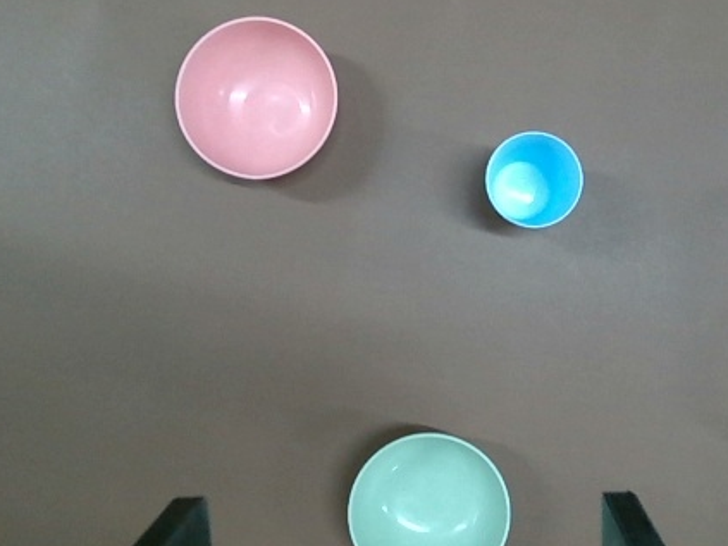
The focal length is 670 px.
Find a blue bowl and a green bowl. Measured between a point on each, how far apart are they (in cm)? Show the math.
Blue bowl: pixel (534, 171), depth ≈ 59.2 cm
Green bowl: pixel (431, 514), depth ≈ 59.7 cm
Gap in the image plane ≈ 32.0 cm
Depth gap = 59.7 − 59.2 = 0.5 cm
Straight-line distance = √(gap in the image plane² + depth gap²) = √(32.0² + 0.5²) = 32.0 cm
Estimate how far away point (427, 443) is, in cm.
59.3
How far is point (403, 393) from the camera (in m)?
0.60
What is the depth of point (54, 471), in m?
0.59
